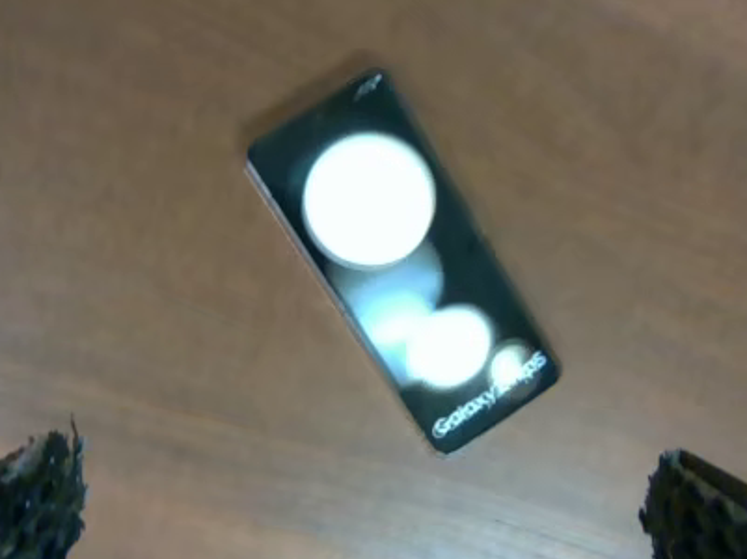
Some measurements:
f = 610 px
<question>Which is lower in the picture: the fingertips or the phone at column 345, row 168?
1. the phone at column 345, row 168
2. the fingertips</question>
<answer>2</answer>
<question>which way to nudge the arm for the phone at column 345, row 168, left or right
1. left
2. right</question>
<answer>1</answer>
